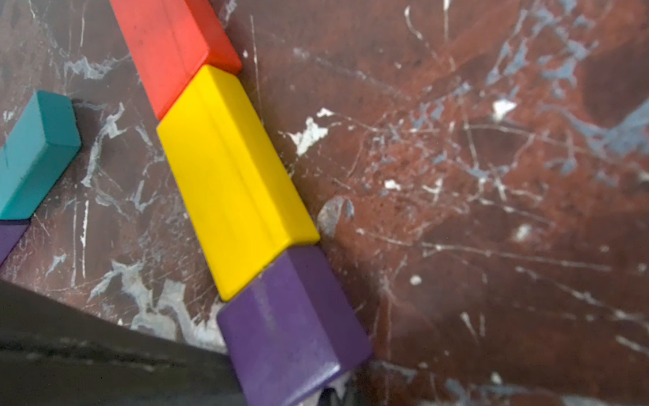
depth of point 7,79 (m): 0.238
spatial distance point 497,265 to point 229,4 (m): 0.114
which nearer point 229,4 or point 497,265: point 497,265
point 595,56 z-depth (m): 0.073
